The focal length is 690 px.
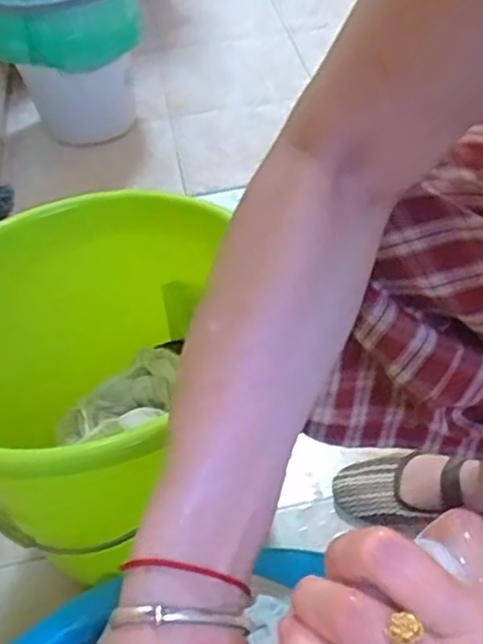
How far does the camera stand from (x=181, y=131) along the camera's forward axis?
1276 mm

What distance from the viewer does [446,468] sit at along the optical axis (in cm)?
67.3

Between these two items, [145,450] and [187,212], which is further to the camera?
[187,212]

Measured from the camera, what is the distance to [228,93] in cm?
140.3

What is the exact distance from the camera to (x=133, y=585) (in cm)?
25.8

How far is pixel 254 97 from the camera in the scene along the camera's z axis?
1418mm

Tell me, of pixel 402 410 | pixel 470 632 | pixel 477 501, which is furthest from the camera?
pixel 477 501

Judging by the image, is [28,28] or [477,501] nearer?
[477,501]

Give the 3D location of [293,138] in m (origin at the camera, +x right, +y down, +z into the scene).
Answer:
(0.024, -0.083, 0.322)

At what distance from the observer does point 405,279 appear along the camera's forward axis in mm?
415

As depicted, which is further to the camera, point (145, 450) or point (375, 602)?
point (145, 450)

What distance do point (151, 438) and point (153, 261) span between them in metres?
0.281

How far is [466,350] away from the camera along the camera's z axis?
443 mm

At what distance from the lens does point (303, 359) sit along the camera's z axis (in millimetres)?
305

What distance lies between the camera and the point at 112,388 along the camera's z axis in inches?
27.86

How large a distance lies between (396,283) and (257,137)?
93.8 cm

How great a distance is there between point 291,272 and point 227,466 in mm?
86

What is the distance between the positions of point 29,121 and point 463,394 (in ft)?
3.965

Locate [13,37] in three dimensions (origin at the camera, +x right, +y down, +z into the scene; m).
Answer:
(-0.347, -0.433, 1.113)

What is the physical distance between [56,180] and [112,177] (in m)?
0.111

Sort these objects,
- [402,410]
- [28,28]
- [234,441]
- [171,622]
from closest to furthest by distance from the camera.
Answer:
[171,622]
[234,441]
[402,410]
[28,28]

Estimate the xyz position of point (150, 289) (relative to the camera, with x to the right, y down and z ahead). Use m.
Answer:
(-0.093, -0.032, 0.723)

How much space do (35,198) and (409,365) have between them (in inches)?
39.26
